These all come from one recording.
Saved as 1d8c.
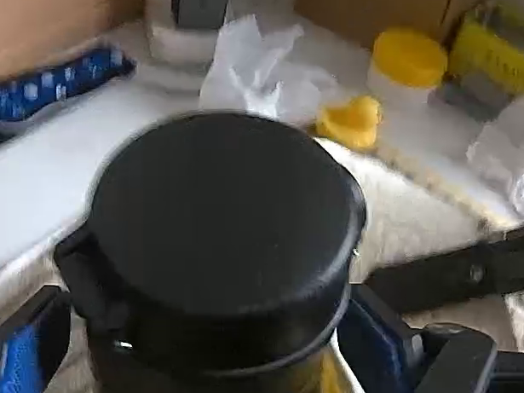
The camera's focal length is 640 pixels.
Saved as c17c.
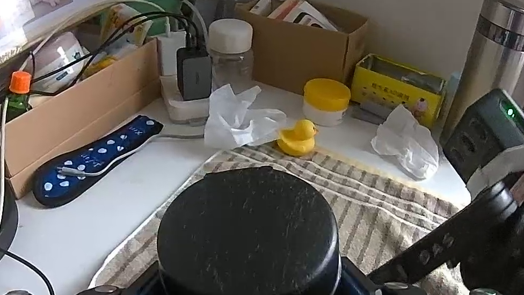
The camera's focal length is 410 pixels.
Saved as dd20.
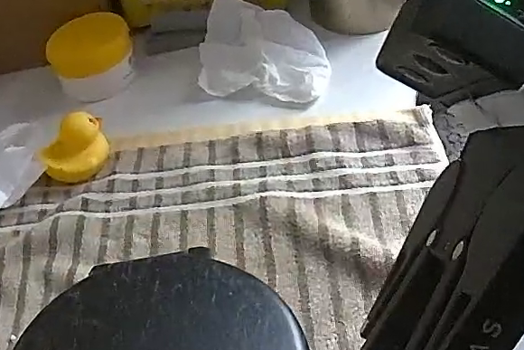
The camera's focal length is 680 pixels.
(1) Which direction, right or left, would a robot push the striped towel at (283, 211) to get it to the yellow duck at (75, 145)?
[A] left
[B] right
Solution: A
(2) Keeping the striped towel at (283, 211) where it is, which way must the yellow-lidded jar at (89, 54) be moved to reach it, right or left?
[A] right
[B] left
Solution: A
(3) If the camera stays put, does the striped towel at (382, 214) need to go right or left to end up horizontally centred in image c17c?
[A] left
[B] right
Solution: A
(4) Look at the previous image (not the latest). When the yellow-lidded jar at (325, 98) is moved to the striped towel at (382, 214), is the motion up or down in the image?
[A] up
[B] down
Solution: B
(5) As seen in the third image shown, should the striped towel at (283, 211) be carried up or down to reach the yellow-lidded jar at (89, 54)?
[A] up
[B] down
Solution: A
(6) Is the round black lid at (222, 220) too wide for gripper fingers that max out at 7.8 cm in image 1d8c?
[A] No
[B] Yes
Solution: A
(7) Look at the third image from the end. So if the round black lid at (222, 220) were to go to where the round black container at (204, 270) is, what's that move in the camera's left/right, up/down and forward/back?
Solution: Left by 0.3 cm / down by 0.7 cm / back by 0.7 cm.
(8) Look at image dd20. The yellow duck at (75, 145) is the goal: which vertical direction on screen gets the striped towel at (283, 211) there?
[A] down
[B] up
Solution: B
